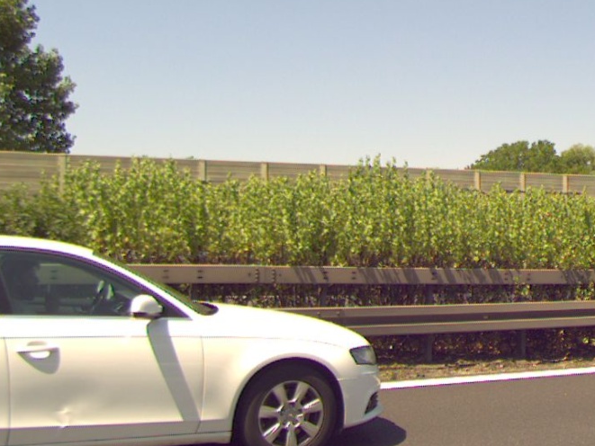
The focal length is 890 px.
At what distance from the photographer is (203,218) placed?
9.59 m

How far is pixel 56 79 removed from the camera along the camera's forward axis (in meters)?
39.5

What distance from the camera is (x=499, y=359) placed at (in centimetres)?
1021

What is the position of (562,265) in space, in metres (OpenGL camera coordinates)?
(3.35, -0.53, -10.87)

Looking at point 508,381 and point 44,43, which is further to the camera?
point 44,43

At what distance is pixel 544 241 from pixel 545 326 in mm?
1345

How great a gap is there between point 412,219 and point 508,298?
1.48 metres

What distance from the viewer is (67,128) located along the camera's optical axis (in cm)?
4021

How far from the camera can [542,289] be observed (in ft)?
38.8

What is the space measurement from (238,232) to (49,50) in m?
31.8

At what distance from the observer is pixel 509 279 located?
11.7m

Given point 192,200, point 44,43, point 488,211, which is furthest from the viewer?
point 44,43

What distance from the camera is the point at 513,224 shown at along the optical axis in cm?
1083

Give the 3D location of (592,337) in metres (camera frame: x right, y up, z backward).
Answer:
(3.97, -1.50, -11.44)

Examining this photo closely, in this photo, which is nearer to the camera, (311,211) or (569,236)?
(311,211)

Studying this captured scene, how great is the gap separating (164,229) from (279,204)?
1.23 meters

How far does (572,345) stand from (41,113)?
33.2 meters

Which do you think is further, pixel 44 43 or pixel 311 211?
pixel 44 43

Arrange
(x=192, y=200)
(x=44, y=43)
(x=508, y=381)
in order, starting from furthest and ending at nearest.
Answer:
(x=44, y=43) > (x=192, y=200) > (x=508, y=381)

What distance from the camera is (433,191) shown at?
10707mm

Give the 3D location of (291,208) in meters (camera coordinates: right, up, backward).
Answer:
(-0.02, 0.16, -10.01)

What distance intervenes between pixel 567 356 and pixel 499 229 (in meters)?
1.74

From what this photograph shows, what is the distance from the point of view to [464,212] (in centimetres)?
1058
